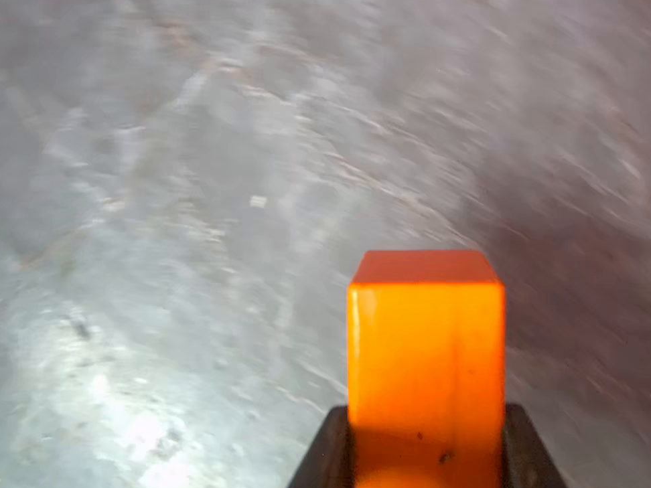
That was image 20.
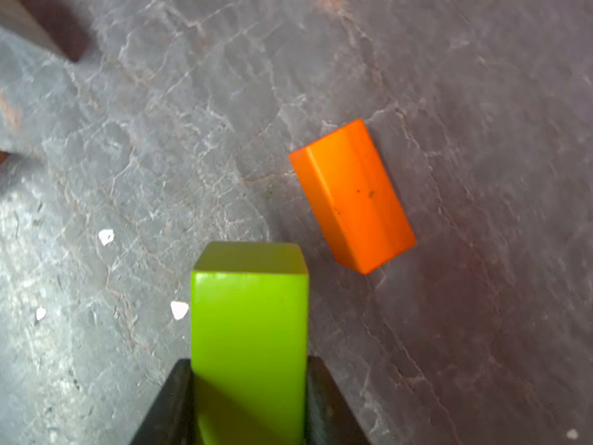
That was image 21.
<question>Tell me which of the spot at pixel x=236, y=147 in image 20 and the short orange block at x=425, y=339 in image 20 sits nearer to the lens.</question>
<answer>The short orange block at x=425, y=339 in image 20.</answer>
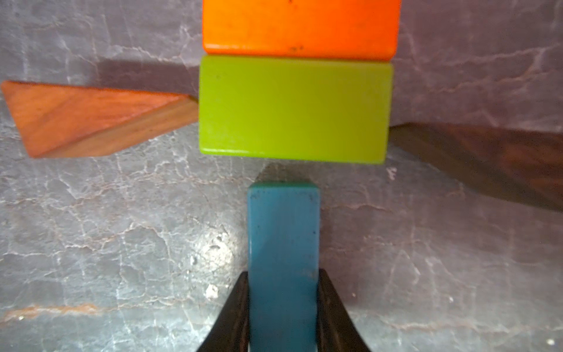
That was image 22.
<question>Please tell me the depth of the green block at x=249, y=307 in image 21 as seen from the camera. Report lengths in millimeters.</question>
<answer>85 millimetres.</answer>
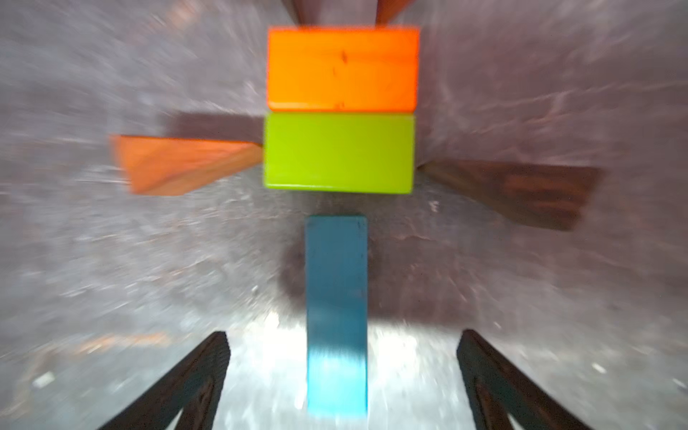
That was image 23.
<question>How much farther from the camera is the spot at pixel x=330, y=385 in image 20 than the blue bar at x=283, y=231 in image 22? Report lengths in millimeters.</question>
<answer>83 millimetres.</answer>
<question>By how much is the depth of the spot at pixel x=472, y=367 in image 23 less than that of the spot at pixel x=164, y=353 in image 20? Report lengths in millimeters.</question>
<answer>86 millimetres.</answer>
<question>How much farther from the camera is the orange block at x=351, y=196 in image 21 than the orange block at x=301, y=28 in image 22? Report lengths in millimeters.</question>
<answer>96 millimetres.</answer>
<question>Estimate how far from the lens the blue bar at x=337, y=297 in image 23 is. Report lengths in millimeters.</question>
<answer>115 millimetres.</answer>
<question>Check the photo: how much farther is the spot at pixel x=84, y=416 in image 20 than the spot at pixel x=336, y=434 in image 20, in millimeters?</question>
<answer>87 millimetres.</answer>
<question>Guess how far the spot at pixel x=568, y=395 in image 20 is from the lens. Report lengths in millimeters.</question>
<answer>150 millimetres.</answer>
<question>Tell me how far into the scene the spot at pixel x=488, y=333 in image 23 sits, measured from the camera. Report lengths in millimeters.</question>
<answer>126 millimetres.</answer>
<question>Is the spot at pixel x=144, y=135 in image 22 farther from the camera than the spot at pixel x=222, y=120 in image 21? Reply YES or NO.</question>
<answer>NO.</answer>
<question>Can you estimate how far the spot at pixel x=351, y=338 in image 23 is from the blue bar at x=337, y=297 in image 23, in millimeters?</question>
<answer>19 millimetres.</answer>
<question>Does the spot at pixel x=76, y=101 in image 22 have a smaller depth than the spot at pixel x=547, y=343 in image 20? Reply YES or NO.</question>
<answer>YES.</answer>
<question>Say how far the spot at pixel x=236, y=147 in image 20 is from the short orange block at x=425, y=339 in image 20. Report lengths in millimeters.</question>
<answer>111 millimetres.</answer>
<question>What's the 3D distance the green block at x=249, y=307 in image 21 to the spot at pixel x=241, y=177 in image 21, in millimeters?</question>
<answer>96 millimetres.</answer>
